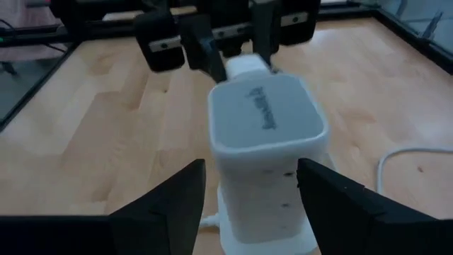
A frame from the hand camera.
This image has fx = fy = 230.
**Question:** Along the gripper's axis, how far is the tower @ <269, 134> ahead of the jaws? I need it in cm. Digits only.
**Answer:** 0.8

